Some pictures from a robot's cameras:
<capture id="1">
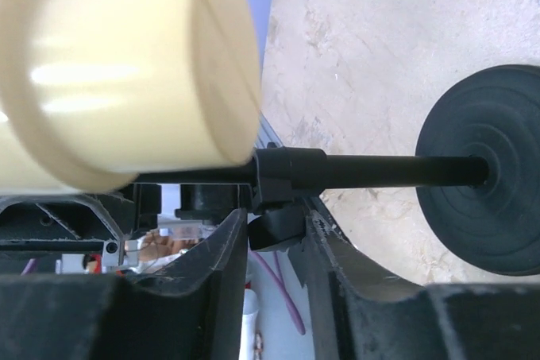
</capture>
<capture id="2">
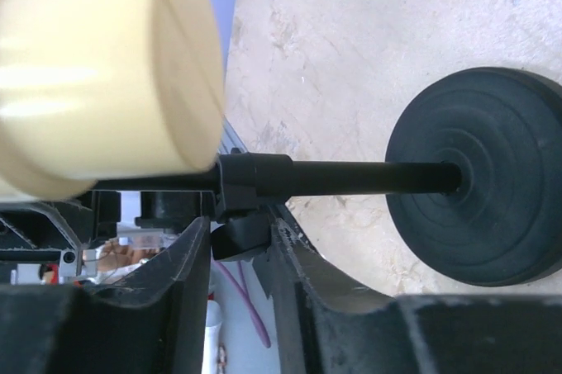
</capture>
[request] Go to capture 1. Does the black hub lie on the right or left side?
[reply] right
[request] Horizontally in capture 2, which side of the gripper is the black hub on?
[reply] right
